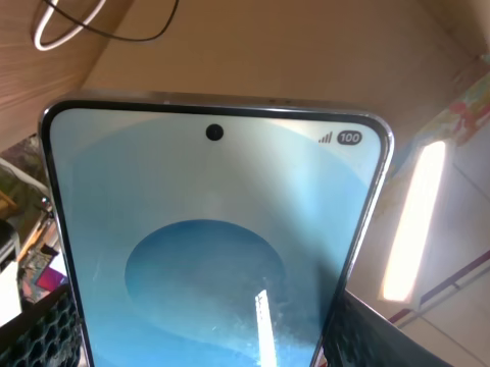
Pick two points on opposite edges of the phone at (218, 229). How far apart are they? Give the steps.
Actual size ≈ 7.1 cm
Edge pixels: (60, 229), (364, 229)
Size in pixels = 364 − 60 = 304 px
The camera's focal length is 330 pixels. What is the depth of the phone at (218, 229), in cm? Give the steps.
Distance = focal length × actual size / size in pixels = 330 × 7.1 / 304 = 7.7 cm
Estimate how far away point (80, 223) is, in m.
0.076
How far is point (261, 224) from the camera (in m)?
0.075
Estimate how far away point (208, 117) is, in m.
0.065
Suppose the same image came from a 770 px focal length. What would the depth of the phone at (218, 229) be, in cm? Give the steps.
Distance = focal length × actual size / size in pixels = 770 × 7.1 / 304 = 18.0 cm
